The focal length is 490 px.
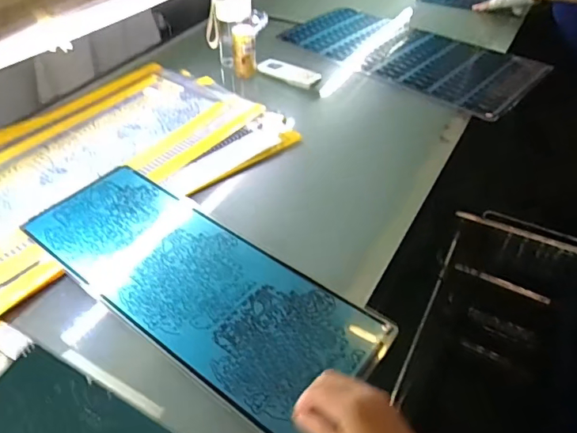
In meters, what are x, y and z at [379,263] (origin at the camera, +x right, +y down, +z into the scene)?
(0.129, 0.067, 0.704)

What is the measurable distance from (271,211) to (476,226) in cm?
42.8

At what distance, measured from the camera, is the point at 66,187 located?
0.804 meters

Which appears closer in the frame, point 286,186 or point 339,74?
point 286,186

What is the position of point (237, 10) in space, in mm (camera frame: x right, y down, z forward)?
(-115, -455, 1072)

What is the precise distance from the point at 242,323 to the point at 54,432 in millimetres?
268

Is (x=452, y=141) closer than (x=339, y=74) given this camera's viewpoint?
Yes

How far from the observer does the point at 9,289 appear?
0.644 m

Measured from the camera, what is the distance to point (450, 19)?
4.685 ft

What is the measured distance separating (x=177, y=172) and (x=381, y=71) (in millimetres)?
572

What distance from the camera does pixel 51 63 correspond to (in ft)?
5.939

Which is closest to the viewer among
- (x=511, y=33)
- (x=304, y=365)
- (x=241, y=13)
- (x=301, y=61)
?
(x=304, y=365)

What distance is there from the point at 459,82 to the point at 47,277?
903 millimetres

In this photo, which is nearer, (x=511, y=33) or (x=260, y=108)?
(x=260, y=108)

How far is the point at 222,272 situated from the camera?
2.257 feet

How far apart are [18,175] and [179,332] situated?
446mm

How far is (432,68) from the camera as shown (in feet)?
3.683

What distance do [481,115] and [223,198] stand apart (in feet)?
1.742

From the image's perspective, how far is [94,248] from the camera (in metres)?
0.706

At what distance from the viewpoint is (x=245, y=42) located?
105.1cm

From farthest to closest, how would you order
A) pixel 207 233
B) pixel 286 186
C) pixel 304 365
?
1. pixel 286 186
2. pixel 207 233
3. pixel 304 365

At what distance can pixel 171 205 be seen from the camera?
781mm

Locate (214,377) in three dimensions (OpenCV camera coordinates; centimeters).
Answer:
(-8.7, 19.0, 57.1)
